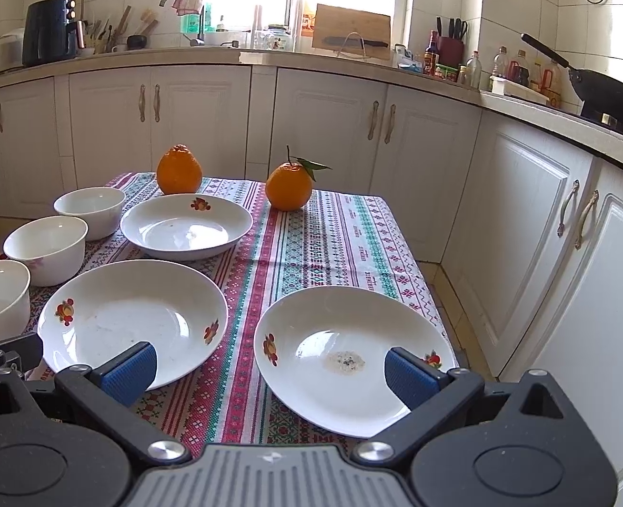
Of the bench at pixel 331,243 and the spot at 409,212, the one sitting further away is the spot at 409,212.
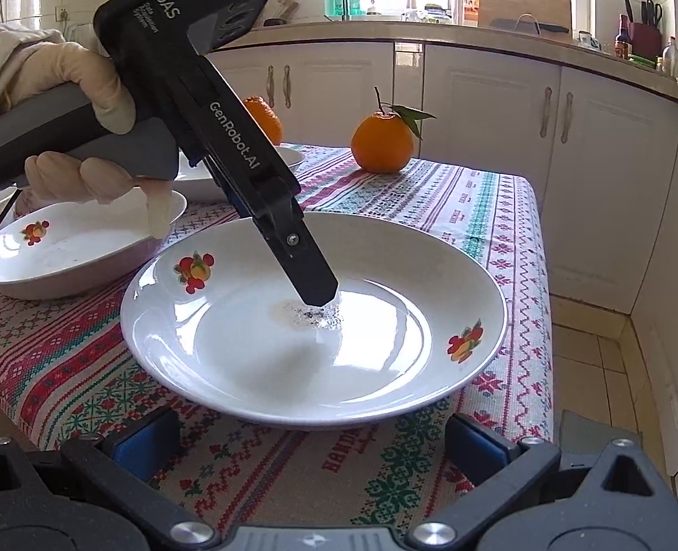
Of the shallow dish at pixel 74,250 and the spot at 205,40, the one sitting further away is the shallow dish at pixel 74,250.
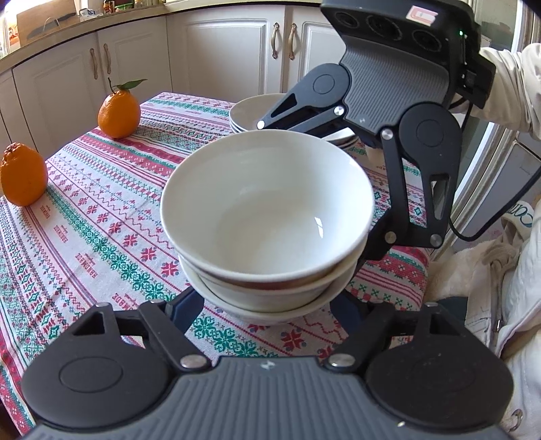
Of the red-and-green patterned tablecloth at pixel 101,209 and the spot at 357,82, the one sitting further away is the red-and-green patterned tablecloth at pixel 101,209.
